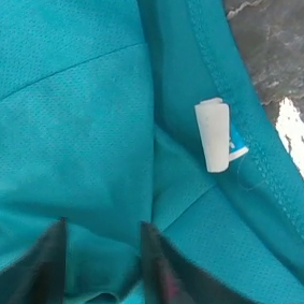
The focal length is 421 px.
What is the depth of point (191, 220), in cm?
16.9
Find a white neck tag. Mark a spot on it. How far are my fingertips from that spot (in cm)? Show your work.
Where the fingertips would meet: at (103, 232), depth ≈ 14.9 cm
White neck tag: at (212, 135), depth ≈ 15.6 cm
Ahead = object depth − fingertip depth = 15.6 − 14.9 = 0.7 cm
Right of the fingertips ≈ 4.0 cm
Down from the fingertips ≈ -3.5 cm
Distance = √(ahead² + right² + down²) = √(0.7² + 4.0² + (-3.5)²) = 5.4 cm
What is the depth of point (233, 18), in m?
0.161
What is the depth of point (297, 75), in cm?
15.9
